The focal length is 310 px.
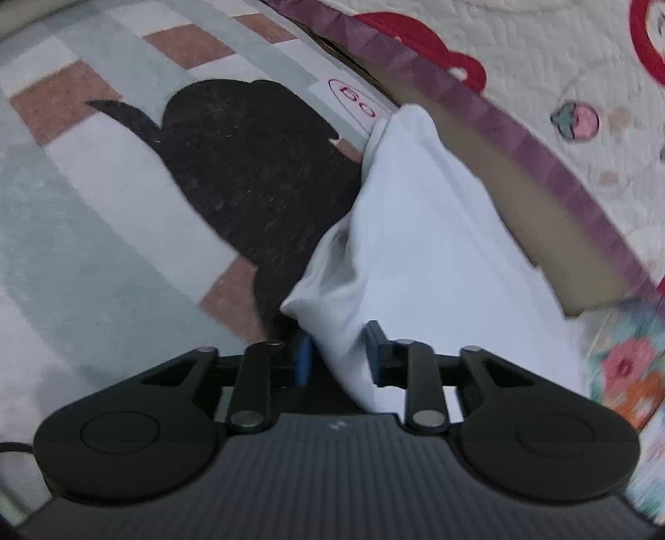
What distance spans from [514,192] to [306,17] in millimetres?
401

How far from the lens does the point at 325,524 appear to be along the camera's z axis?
0.04 meters

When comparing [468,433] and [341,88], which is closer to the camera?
[468,433]

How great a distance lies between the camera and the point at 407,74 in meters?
0.36

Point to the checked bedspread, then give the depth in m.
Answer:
[83,232], 0.116 m

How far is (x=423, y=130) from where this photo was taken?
0.31 metres

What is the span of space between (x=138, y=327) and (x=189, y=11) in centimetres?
33.3

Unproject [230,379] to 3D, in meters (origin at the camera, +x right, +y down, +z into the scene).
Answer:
(-0.033, 0.038, 0.088)

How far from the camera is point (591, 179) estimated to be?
336 millimetres

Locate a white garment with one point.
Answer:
(424, 232)

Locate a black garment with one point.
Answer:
(249, 166)

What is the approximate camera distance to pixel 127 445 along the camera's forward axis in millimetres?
45

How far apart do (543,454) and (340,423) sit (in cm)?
4.5

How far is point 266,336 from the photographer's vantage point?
6.14 inches

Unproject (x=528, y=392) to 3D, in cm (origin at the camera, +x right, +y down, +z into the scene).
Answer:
(4.9, 3.4, 6.3)

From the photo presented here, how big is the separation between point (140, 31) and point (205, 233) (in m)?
0.22

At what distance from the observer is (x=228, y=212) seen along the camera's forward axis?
0.17m

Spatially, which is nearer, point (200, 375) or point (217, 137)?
point (200, 375)

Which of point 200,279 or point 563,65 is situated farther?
point 563,65

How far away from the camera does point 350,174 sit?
0.26 metres
